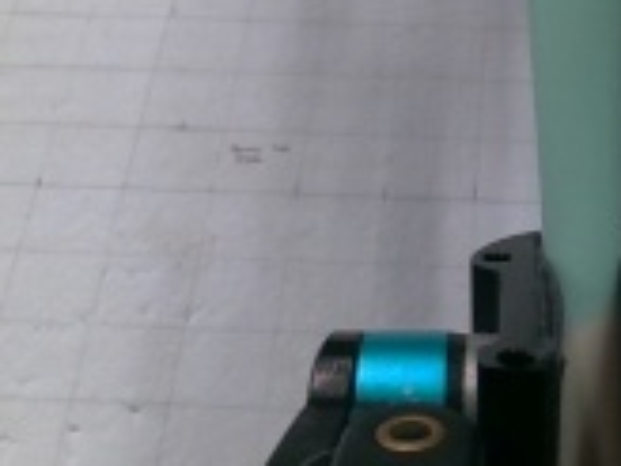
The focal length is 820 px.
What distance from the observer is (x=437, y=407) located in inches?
2.93

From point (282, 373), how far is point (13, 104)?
4.54 inches

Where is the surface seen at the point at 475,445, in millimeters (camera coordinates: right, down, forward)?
(14, 18, 69)

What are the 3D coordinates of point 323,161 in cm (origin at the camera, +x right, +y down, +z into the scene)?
(0.5, -2.0, 23.0)

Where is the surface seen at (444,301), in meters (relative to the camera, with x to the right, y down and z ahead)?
(0.034, 0.017, 0.204)

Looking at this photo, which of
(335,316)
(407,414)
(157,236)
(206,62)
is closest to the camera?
(407,414)

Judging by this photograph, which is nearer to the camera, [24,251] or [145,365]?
[145,365]

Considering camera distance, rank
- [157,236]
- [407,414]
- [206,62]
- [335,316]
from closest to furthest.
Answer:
[407,414], [335,316], [157,236], [206,62]

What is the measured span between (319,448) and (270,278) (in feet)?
0.46

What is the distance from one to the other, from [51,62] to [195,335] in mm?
100

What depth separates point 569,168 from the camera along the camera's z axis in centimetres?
9.2

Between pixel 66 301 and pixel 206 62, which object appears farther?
pixel 206 62

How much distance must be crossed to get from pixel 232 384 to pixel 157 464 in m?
0.02

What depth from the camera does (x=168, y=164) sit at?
0.781ft

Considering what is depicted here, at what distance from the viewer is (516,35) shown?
23.8 centimetres

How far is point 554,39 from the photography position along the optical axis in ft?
0.28

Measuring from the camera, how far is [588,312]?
0.10 metres

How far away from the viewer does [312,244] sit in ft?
0.72

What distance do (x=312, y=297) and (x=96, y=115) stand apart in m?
0.09

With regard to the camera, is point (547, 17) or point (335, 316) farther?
point (335, 316)

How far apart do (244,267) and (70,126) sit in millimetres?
69

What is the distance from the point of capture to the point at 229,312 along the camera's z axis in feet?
0.70

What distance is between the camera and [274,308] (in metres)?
0.21
